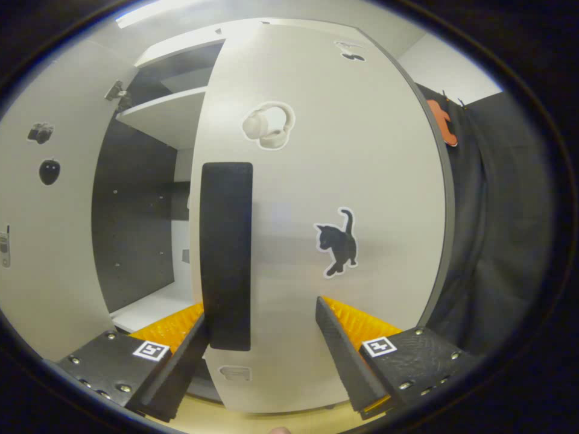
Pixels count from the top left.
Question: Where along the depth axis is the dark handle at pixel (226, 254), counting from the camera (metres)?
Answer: 0.108 m

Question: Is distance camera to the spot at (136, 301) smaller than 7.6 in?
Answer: Nope

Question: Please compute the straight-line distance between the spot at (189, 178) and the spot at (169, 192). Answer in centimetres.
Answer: 6.9 cm

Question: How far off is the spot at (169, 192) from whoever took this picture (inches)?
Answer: 16.9 in

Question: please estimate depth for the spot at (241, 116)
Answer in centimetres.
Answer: 13.7 cm

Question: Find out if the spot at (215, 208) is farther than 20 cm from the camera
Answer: Nope

